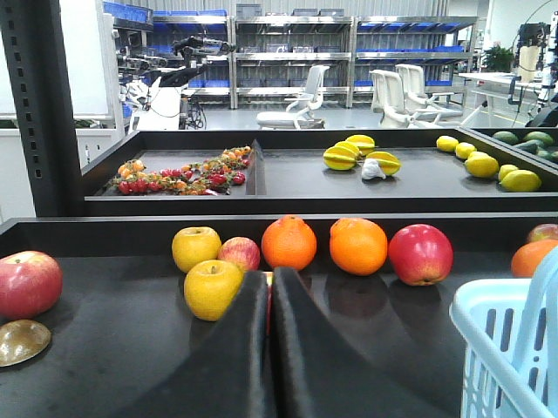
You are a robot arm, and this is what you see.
> If I'm looking through this camera, how far away is the surface at (323, 286)? Use cm. A rough figure will do. Don't use digits.
sixty-eight centimetres
> If I'm looking through this camera, how far away is the surface at (203, 157)? Use cm. A rough figure will do. Don't use digits.
one hundred forty centimetres
> If I'm looking through this camera, how far away is the surface at (26, 129)? Use cm. A rough figure will do. Don't use digits.
seventy-two centimetres
> If I'm looking through this camera, how far away is the surface at (457, 167)? Use cm. A rough figure will do. Don't use digits.
one hundred twenty-nine centimetres
> If I'm looking through this camera, how far away is the surface at (414, 230)? Use cm. A rough figure will do. Don't use digits.
sixty-six centimetres
> If I'm looking through this camera, how far away is the surface at (222, 165)? Use cm. A rough figure will do. Don't use digits.
one hundred twenty-one centimetres
> How far is the surface at (26, 129) located from the surface at (203, 157)? Use cm. A rough figure will do. Don't use digits.
seventy-one centimetres
> What's the camera depth reading for the surface at (418, 284)? Use cm. A rough figure will do. Don't use digits.
sixty-six centimetres
